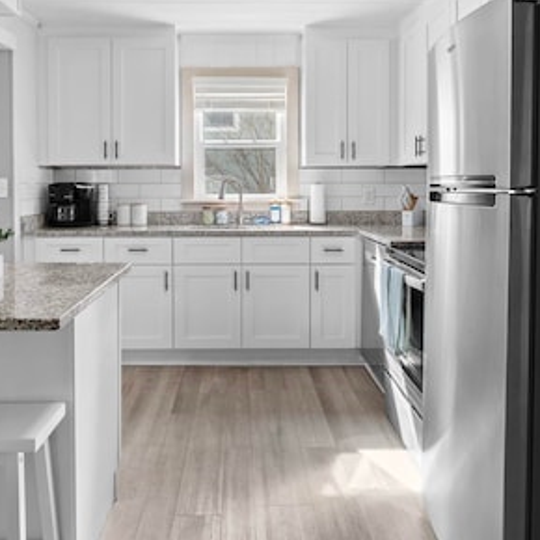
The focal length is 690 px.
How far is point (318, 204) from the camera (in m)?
5.059
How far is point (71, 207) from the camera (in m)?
4.859
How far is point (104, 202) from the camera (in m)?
5.020
